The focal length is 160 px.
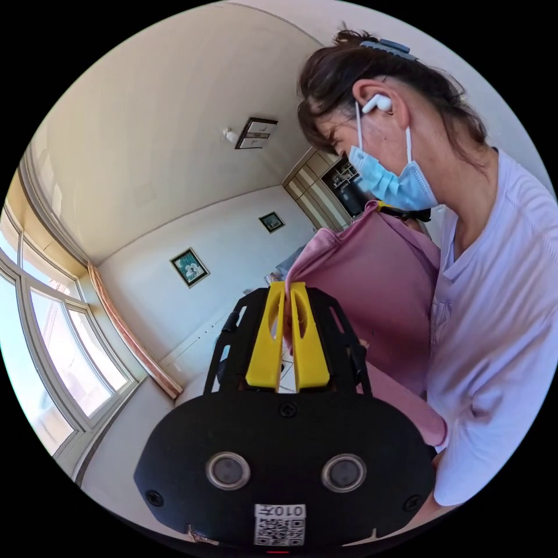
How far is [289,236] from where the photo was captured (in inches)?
144.83

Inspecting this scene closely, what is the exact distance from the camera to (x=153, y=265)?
218.0 cm

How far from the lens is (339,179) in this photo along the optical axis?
10.726 feet

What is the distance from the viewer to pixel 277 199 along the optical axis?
378.8cm

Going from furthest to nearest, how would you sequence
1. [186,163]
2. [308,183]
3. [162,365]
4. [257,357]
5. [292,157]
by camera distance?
1. [308,183]
2. [292,157]
3. [162,365]
4. [186,163]
5. [257,357]

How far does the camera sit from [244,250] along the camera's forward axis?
304.8 cm

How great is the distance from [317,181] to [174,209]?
3194 mm

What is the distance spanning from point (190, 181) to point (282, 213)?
230.4cm

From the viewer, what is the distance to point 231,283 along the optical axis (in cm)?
277.8

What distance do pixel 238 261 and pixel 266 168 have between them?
2.054 meters

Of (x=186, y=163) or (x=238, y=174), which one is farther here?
(x=238, y=174)

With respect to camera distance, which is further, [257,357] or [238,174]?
[238,174]

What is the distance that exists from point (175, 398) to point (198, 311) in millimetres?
1380

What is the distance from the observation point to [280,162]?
2.950 meters

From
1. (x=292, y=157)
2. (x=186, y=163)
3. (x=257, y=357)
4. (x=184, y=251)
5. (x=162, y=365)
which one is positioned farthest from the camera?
(x=292, y=157)

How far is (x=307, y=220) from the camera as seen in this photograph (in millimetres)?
4133

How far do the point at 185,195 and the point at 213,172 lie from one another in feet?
1.883

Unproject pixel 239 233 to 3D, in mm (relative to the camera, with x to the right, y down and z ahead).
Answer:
(-815, -1016, 3077)

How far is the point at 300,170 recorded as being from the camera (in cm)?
345.4

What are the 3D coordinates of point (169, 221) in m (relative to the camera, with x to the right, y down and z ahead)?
(-2.002, -1.140, 2.393)

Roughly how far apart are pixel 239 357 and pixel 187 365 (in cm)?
273.9

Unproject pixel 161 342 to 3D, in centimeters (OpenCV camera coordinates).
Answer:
(-181.4, 88.2, 199.8)

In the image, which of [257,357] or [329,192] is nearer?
[257,357]
